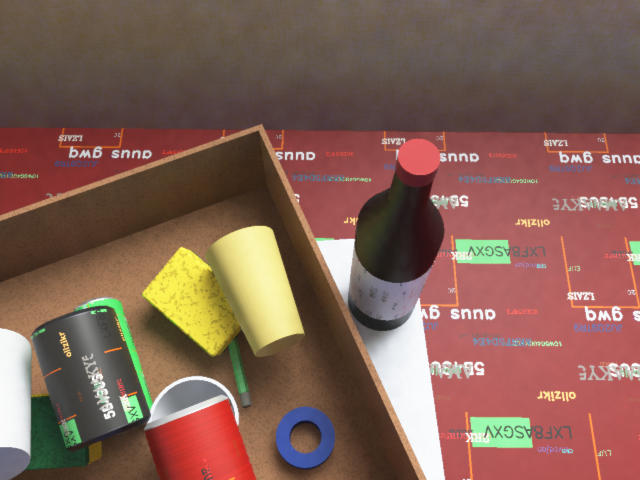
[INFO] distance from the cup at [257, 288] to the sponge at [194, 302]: 3.7 inches
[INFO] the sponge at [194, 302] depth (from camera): 26.5 inches
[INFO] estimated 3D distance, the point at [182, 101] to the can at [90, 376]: 21.9 inches
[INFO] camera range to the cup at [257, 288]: 24.2 inches
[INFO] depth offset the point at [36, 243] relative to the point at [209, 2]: -4.3 inches
